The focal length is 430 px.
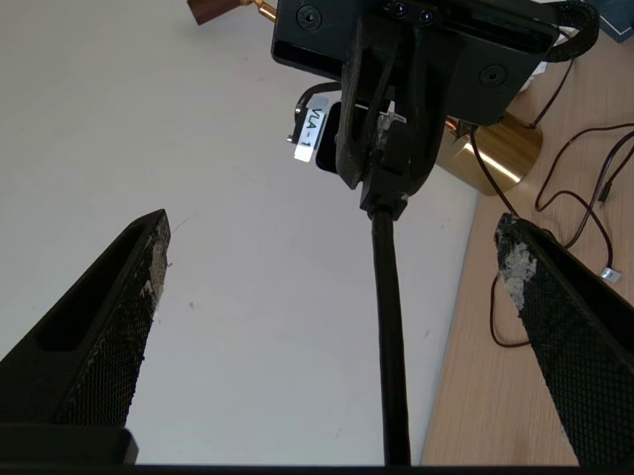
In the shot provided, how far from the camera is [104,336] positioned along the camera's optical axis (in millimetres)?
64

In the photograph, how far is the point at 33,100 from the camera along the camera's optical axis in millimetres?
477

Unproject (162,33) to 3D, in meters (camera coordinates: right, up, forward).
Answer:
(-0.211, 0.280, 0.575)

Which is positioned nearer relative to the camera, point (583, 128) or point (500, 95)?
point (500, 95)

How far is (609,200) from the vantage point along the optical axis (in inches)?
18.19

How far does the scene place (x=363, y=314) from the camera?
546 millimetres

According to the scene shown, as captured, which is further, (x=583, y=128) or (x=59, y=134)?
(x=583, y=128)

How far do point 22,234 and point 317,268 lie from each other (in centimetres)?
33.1

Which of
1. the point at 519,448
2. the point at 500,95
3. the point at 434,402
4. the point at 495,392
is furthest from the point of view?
the point at 434,402

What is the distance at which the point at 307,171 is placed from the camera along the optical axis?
592mm

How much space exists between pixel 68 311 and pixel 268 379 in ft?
1.416

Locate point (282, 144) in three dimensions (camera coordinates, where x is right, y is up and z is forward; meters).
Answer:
(-0.048, 0.129, 0.590)

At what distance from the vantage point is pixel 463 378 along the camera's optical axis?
51.5 centimetres

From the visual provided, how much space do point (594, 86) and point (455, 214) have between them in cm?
24.0

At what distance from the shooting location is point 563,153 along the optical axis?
0.563m

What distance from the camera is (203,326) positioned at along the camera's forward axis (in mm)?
466

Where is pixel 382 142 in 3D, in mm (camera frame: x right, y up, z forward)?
(21, 30, 136)

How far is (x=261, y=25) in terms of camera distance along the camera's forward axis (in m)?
0.649

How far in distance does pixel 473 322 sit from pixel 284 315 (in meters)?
0.243

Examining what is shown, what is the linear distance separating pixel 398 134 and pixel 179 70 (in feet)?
1.694

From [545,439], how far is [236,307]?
1.084 feet

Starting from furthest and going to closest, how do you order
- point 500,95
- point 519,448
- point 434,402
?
point 434,402 > point 519,448 > point 500,95

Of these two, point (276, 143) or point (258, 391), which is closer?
point (258, 391)
